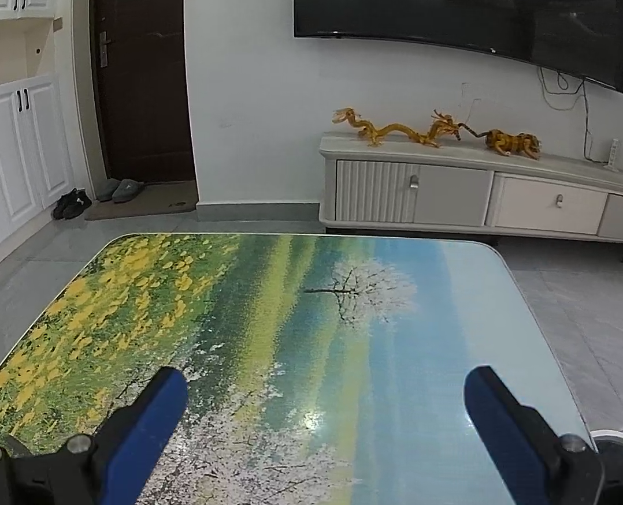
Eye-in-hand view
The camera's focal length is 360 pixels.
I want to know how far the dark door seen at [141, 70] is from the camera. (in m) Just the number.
1.885
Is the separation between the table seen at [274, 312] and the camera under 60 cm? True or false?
True
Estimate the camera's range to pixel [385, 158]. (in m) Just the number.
1.167
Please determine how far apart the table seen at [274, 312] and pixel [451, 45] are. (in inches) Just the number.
52.2
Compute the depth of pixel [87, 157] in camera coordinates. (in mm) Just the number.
1990
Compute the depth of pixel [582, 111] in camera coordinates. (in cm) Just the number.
122.7
